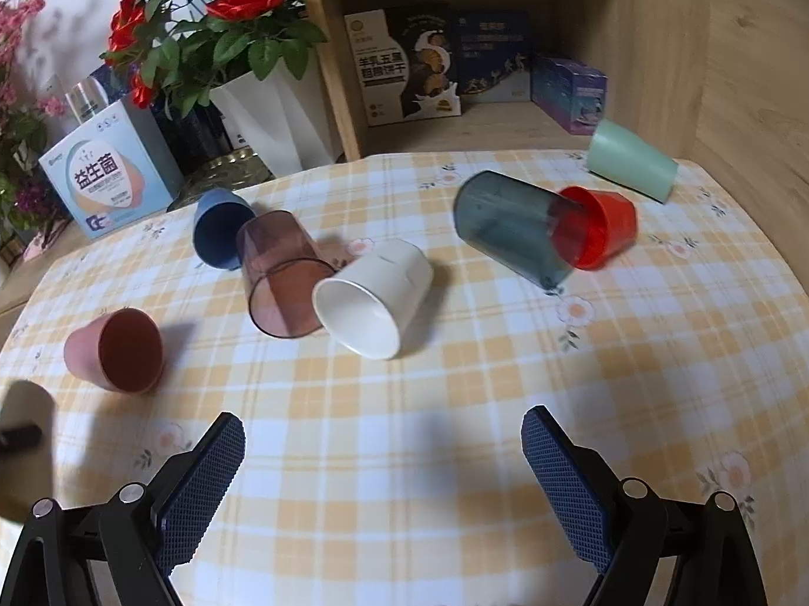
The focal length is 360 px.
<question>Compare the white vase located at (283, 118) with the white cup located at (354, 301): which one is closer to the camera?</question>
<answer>white cup</answer>
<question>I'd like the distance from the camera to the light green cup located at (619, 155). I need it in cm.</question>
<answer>30.9</answer>
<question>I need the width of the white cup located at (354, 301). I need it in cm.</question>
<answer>5.5</answer>
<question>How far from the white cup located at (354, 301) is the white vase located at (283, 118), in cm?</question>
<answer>31.5</answer>
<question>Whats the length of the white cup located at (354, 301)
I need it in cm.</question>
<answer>8.4</answer>
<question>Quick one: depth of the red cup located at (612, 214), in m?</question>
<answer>0.226</answer>
